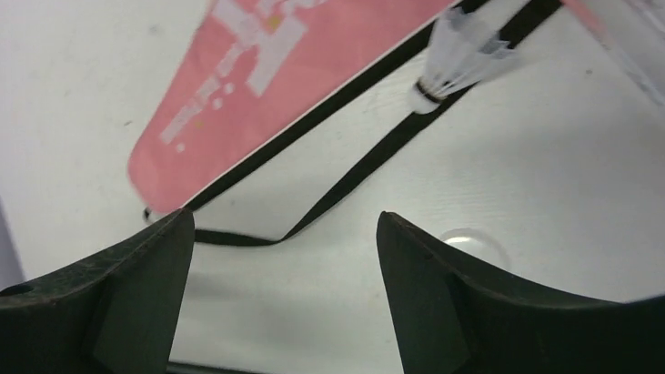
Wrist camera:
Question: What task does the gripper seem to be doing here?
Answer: It seems to be reaching toward the items lying on the white surface, perhaps to pick one up.

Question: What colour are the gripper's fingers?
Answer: Black

Question: How far forward is the spot at x=273, y=69, measured from the fingertips along where the gripper points? Round it.
Answer: 24 cm

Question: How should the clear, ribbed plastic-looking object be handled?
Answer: Grip it gently, without squeezing hard.

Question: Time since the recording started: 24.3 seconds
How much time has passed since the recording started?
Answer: 24.3 seconds have passed since the recording started.

